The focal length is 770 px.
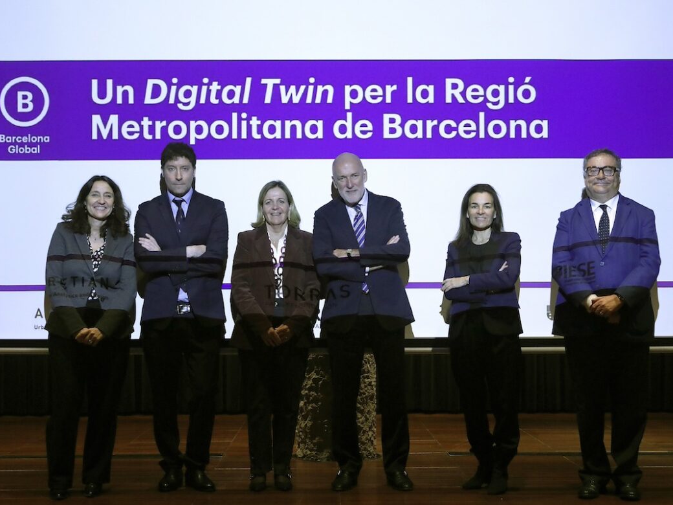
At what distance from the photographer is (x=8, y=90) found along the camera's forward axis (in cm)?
498

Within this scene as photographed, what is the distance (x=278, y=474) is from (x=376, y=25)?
2982 mm

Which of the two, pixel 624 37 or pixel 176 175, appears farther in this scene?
pixel 624 37

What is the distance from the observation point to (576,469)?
157 inches

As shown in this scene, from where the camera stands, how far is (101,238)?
11.4 feet

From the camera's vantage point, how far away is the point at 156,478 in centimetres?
381

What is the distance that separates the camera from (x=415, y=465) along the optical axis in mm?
4107

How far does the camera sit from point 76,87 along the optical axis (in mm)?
4980

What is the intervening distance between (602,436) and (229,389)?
9.50 feet

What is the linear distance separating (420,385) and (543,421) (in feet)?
2.99

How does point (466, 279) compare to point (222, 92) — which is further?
point (222, 92)

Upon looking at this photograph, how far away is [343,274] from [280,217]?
1.42 feet

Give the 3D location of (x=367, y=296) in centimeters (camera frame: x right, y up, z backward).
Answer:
(14, -20, -349)

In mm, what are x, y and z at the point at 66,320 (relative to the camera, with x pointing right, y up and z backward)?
(-1159, -291, -3301)

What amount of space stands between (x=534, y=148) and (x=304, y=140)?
4.94ft

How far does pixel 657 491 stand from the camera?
3498 mm

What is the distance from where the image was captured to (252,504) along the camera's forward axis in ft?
10.7

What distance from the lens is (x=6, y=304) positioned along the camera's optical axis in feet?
16.3

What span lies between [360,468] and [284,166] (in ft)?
6.93

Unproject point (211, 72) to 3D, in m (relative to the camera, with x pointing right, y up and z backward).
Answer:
(-0.82, 1.18, -5.01)

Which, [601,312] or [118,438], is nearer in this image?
[601,312]
